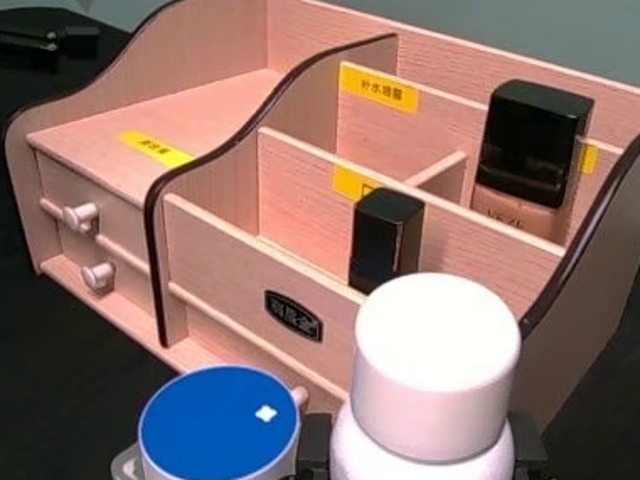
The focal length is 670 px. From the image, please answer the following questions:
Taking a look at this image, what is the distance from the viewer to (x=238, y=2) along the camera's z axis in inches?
16.61

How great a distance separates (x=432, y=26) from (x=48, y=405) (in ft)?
1.293

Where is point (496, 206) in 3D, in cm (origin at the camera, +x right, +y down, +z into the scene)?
(7.4, -1.4, 27.3)

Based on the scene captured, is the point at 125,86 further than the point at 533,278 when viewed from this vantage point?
Yes

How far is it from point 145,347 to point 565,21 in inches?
13.92

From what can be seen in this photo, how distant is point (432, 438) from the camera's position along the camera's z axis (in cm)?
13.0

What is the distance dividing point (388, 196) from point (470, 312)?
0.104m

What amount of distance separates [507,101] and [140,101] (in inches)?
9.09

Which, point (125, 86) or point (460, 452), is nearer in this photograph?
point (460, 452)

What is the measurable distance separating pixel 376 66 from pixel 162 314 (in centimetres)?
17.7

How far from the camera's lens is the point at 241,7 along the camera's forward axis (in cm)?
42.4

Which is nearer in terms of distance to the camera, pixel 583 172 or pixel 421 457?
pixel 421 457

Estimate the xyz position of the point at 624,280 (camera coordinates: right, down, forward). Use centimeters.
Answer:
(15.1, 2.0, 31.7)

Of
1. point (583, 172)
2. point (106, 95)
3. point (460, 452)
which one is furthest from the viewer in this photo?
point (106, 95)

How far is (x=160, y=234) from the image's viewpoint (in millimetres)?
299

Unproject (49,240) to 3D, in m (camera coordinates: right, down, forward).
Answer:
(-0.150, 0.000, 0.387)

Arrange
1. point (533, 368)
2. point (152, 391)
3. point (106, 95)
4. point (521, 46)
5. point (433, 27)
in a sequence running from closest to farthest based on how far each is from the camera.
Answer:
1. point (533, 368)
2. point (152, 391)
3. point (106, 95)
4. point (521, 46)
5. point (433, 27)

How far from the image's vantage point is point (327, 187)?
30.2cm

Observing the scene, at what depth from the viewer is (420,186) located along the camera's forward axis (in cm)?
29.0

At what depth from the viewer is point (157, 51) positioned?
0.393 m

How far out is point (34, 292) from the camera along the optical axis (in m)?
0.377

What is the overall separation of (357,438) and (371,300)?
0.029 m

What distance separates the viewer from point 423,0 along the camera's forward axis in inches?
20.70
